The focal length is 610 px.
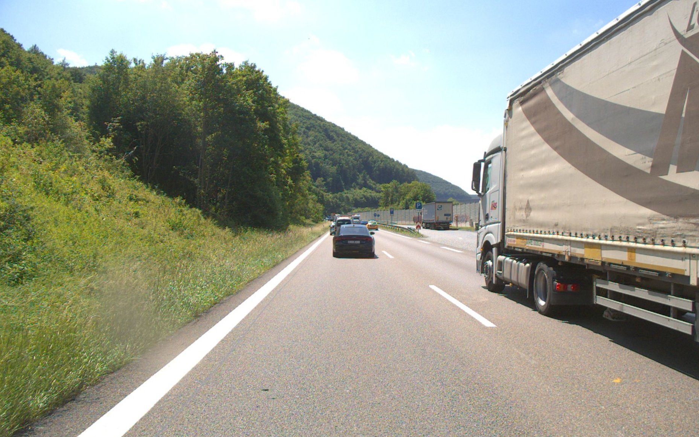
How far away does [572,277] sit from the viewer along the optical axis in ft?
31.2

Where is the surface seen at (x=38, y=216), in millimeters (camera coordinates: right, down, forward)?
(-7653, -36, 15096)

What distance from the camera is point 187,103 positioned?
1841 inches

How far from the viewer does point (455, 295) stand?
43.4ft

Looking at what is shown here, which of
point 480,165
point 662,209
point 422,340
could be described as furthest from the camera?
point 480,165

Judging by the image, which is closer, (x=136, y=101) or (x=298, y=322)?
(x=298, y=322)

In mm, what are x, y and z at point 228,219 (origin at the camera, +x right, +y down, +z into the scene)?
(-8818, 27, 44601)

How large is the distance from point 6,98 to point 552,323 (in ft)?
115

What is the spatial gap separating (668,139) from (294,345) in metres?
4.87

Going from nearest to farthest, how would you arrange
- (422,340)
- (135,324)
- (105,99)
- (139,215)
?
(135,324)
(422,340)
(139,215)
(105,99)

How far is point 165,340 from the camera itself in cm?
788

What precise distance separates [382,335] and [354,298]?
419 cm

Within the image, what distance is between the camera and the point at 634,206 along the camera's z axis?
731 centimetres

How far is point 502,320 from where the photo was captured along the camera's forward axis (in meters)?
9.75

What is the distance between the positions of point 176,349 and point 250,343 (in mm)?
896

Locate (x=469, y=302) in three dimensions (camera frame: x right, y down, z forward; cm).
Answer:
(237, 158, 1205)

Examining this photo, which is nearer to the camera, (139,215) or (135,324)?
(135,324)

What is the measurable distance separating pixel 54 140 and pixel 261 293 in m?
28.4

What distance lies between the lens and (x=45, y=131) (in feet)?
128

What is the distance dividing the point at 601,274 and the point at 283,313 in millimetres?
5093

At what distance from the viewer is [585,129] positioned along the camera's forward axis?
8820 mm

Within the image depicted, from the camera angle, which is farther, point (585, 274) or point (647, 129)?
point (585, 274)

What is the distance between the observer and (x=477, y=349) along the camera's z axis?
742 centimetres
